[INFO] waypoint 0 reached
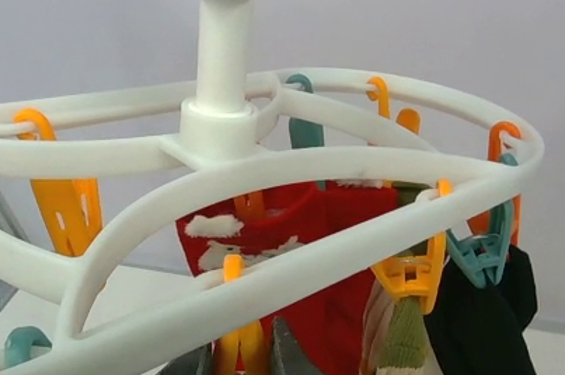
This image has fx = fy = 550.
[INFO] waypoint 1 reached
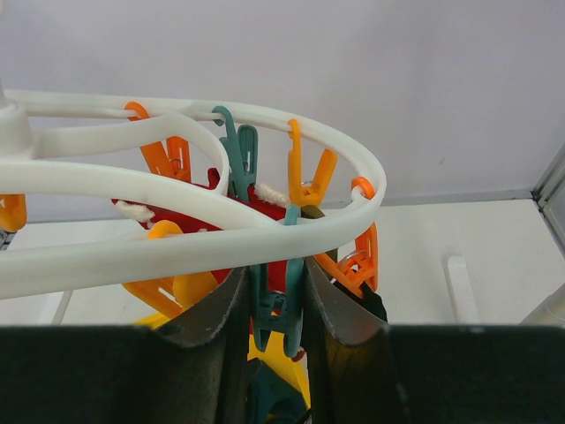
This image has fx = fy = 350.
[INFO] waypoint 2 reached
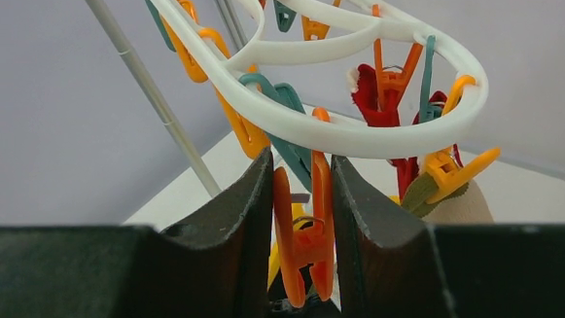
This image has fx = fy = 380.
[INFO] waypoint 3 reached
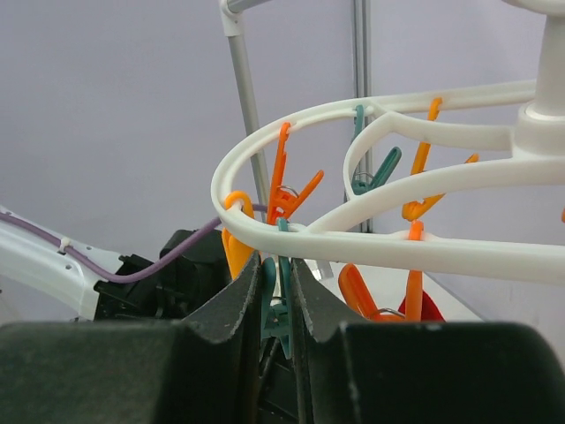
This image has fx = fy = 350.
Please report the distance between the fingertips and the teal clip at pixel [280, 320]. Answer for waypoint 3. About 1.0 inches
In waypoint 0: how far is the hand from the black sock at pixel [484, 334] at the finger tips About 6.2 inches
